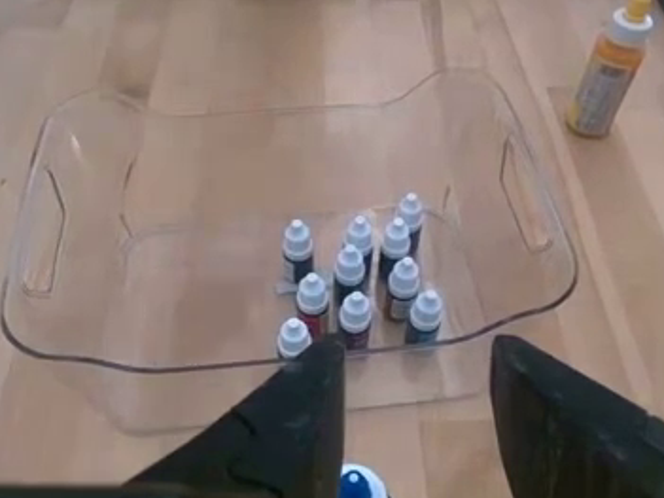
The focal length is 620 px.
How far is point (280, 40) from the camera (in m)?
0.56
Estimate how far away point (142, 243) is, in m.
0.41
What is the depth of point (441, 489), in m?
0.32
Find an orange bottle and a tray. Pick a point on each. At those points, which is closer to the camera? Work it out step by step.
Orange bottle: at (617, 52), depth ~ 43.5 cm
Tray: at (148, 298), depth ~ 38.7 cm
Compare the depths: 38.7 < 43.5
Closer to the camera: tray
